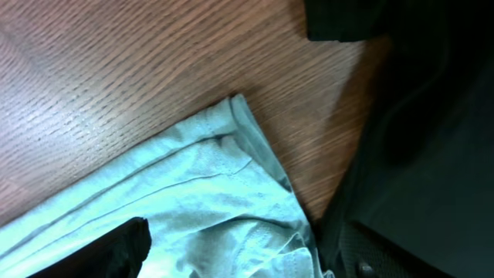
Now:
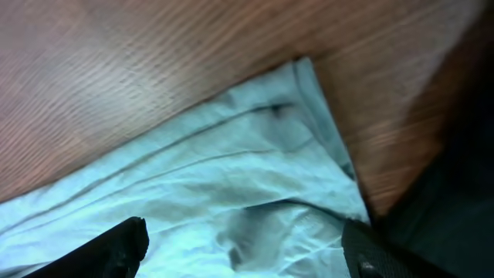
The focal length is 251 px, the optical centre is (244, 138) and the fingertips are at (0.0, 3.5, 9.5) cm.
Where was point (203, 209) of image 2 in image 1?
[160, 238]
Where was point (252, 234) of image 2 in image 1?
[209, 254]
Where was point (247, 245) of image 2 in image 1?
[206, 265]
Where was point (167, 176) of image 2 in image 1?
[120, 211]
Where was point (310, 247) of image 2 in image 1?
[263, 257]
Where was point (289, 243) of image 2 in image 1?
[245, 257]
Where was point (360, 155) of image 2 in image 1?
[293, 170]
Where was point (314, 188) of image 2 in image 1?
[260, 203]
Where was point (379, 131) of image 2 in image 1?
[305, 148]
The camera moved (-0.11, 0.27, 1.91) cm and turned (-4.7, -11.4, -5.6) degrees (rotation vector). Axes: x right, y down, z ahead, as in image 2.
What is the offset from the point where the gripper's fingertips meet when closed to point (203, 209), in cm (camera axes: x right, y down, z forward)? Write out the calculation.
Match in image 1: (160, 238)
Lens distortion: small
Corrected for the turn = (160, 238) rotated by (4.7, 11.4, 5.6) degrees = (207, 205)
Shift in x = 207 - 203 = 4 px, too small to triangulate
Depth by eye ≈ 18.6 cm
Right of the camera = (x - centre x) · depth / focal length = (203 - 244) · 18.6 / 251 = -3.0 cm
Down from the camera = (y - centre y) · depth / focal length = (209 - 138) · 18.6 / 251 = 5.3 cm
From the fingertips = (right, down, depth) - fingertips = (-3.0, 5.3, 18.6) - (0.0, 3.5, 9.5) = (-3.0, 1.8, 9.1) cm
Between the fingers? no
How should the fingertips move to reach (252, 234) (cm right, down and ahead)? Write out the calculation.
Match in image 1: (209, 254)
Lens distortion: small
Corrected for the turn = (209, 254) rotated by (4.7, 11.4, 5.6) degrees = (250, 227)
Shift in y = 227 - 234 = -7 px, too small to triangulate
Depth by eye ≈ 17.8 cm
Right of the camera = (x - centre x) · depth / focal length = (252 - 244) · 17.8 / 251 = 0.6 cm
Down from the camera = (y - centre y) · depth / focal length = (234 - 138) · 17.8 / 251 = 6.8 cm
From the fingertips = (right, down, depth) - fingertips = (0.6, 6.8, 17.8) - (0.0, 3.5, 9.5) = (0.6, 3.3, 8.3) cm
Between the fingers? no
